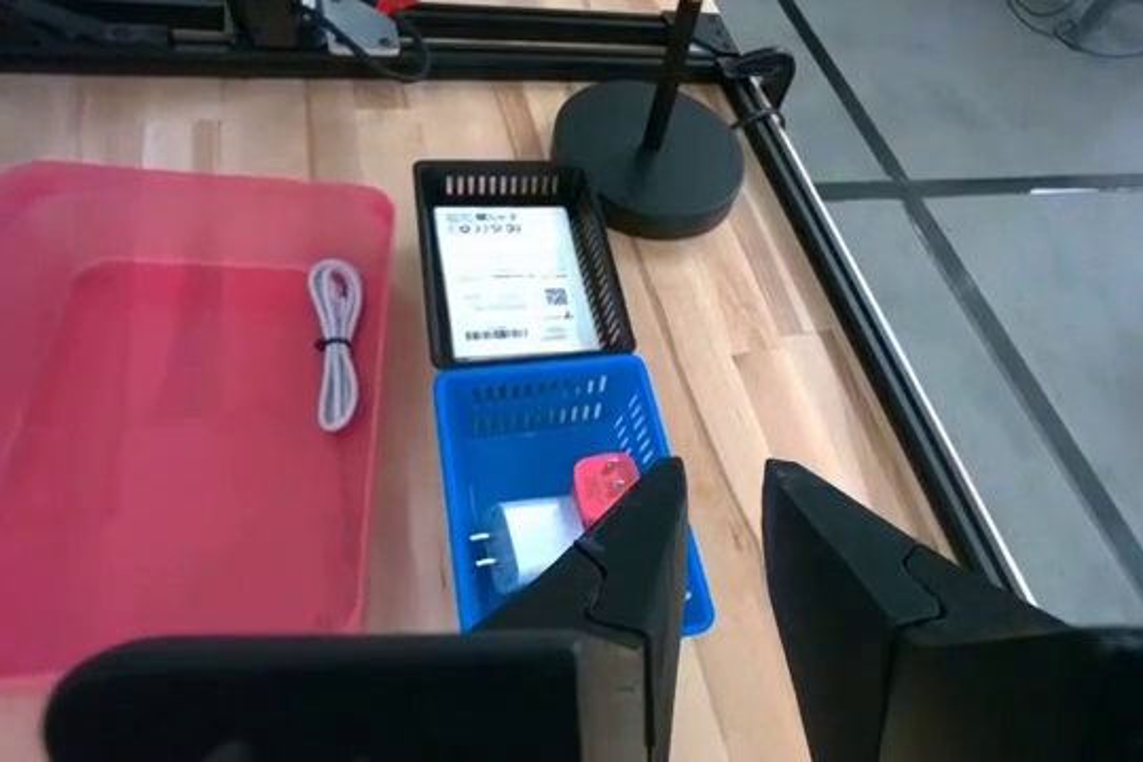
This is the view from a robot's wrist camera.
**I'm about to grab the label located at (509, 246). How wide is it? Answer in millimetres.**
Roughly 79 mm.

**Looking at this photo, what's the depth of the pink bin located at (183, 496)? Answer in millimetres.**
Depth: 343 mm.

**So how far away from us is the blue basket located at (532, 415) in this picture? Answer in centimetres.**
Looks like 39.6 cm.

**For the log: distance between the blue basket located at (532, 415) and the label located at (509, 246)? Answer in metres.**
Just about 0.110 m.

